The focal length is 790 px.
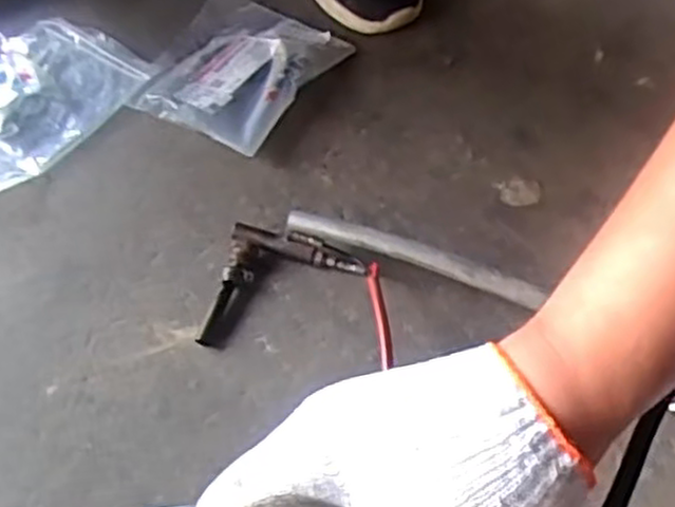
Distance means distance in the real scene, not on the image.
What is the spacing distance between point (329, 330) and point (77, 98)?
1.173 ft

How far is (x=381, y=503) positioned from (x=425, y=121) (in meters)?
0.49

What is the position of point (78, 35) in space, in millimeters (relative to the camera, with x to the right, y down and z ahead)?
(-263, -222, 805)

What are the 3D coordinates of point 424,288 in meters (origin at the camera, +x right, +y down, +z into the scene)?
(0.066, 0.027, 0.599)

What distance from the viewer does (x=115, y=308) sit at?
2.020 feet

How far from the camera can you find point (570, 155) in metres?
0.66

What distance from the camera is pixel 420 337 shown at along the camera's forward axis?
0.58m

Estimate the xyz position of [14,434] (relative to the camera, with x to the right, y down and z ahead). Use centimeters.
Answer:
(-23.0, 12.9, 56.3)

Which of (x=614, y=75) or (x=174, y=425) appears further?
(x=614, y=75)

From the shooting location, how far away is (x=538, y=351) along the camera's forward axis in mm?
271

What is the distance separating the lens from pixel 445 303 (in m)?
0.59

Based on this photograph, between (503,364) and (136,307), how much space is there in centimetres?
40.5

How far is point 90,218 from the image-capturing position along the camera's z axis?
2.197 ft

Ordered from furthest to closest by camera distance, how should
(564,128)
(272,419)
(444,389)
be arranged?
(564,128) > (272,419) > (444,389)

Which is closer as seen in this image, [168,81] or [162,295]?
[162,295]

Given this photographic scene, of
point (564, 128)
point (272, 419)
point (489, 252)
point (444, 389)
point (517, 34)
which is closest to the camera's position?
point (444, 389)

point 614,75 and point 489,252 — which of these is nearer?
point 489,252

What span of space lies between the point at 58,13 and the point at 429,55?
415mm

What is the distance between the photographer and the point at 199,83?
0.72 metres

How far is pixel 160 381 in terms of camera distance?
573 millimetres

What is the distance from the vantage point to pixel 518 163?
66.0 centimetres

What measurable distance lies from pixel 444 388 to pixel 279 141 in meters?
0.44

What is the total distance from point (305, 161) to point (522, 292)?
0.757 feet
